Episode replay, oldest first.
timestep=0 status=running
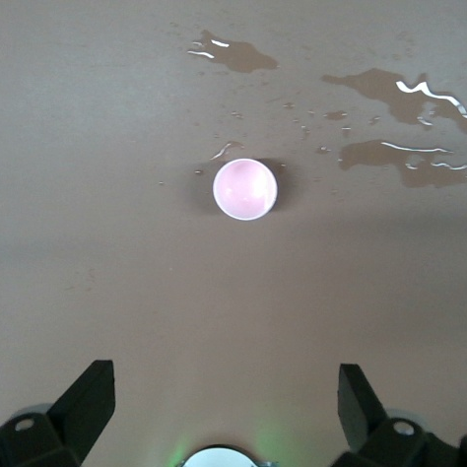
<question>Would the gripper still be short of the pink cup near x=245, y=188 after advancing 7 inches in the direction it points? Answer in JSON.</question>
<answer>{"answer": true}</answer>
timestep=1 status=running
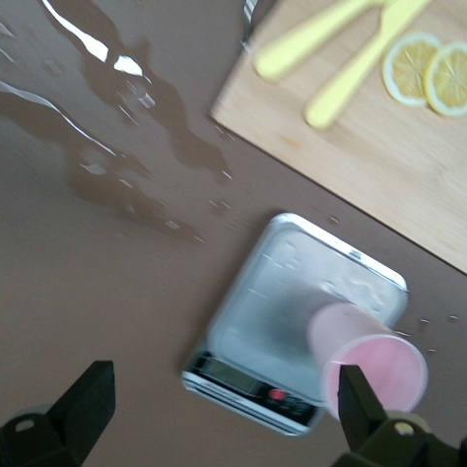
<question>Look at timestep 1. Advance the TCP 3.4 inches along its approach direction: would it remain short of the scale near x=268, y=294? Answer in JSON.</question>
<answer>{"answer": true}</answer>
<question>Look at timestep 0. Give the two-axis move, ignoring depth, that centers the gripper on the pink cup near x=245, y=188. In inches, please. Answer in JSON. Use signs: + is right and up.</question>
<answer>{"right_in": 0.1, "up_in": 4.0}</answer>
